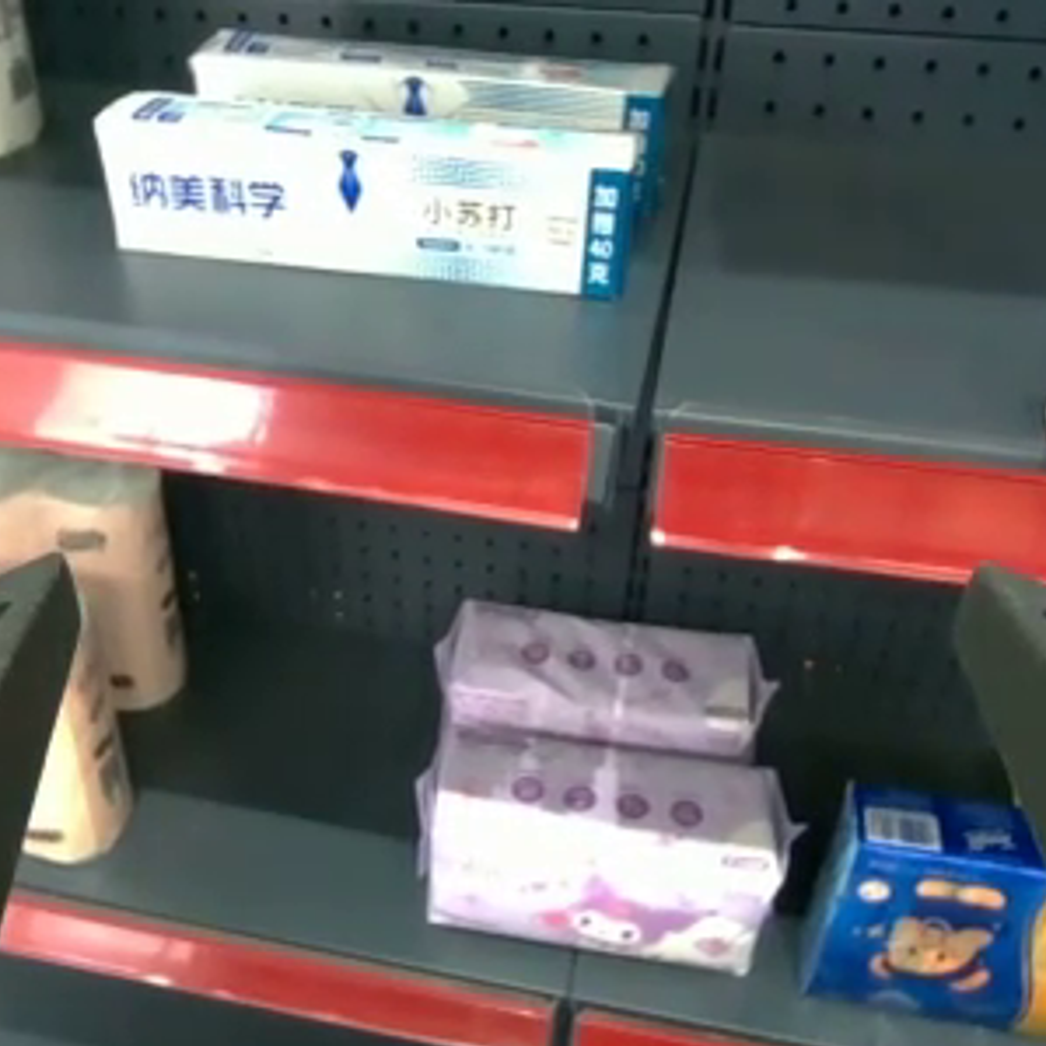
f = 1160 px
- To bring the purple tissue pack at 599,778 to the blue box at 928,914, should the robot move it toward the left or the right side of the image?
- right
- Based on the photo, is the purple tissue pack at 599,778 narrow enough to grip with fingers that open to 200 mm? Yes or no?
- yes
